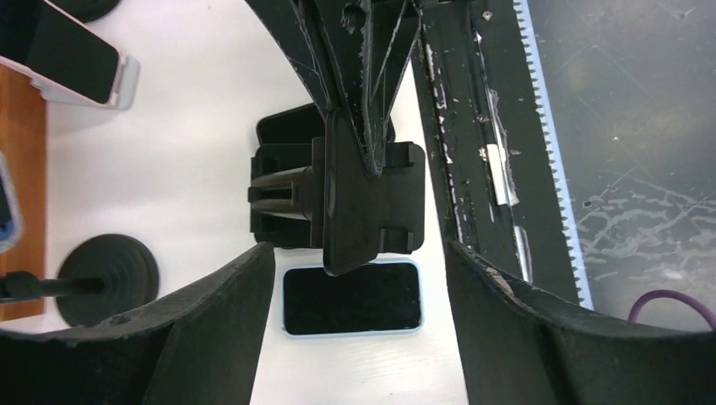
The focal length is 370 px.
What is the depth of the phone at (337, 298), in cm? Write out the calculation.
Actual span ≈ 14.6 cm
Edges: (283, 301), (420, 295)
Span in pixels = √((420 − 283)² + (301 − 295)²) = 137 px
Distance from the camera = focal length × actual span / span in pixels = 370 × 14.6 / 137 = 39.4 cm
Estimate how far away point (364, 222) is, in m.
0.178
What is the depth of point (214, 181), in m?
0.420
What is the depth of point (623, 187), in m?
0.398
